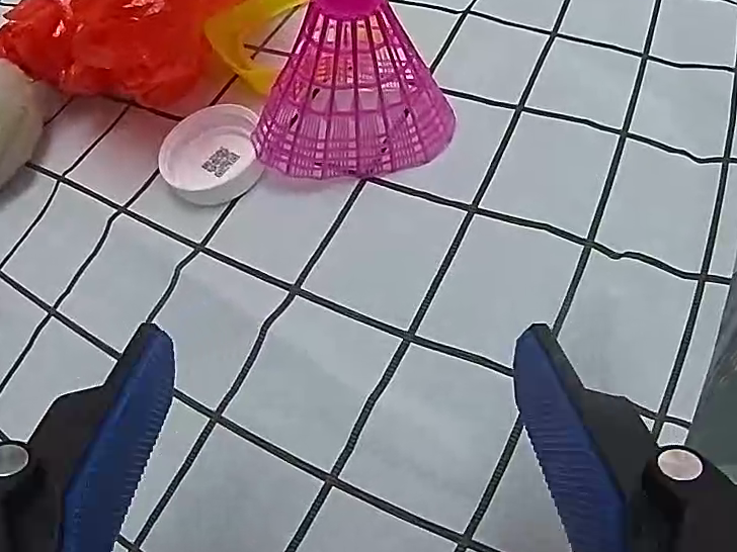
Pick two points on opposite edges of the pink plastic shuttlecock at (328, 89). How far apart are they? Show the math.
Actual span ~ 6.0 cm
Opposite edges: (253, 132), (411, 43)
Span in pixels = sqrt((411 - 253)**2 + (132 - 43)**2) = 181 px
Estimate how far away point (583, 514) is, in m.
0.077
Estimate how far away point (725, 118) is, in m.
0.190
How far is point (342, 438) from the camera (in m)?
0.157
